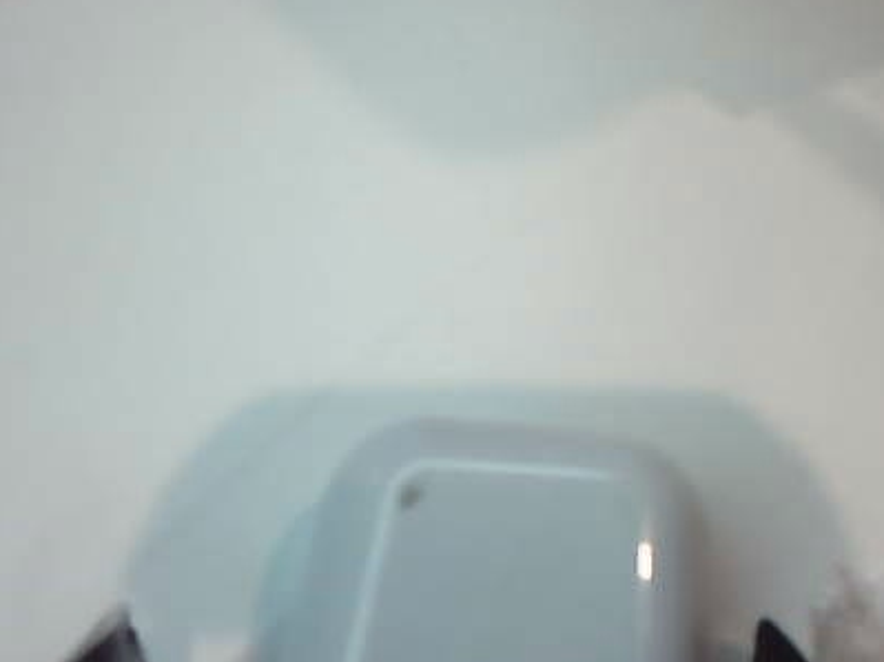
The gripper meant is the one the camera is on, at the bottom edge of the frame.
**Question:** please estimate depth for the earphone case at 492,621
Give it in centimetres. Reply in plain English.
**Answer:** Measured from the camera, the earphone case at 492,621 is 10 centimetres away.

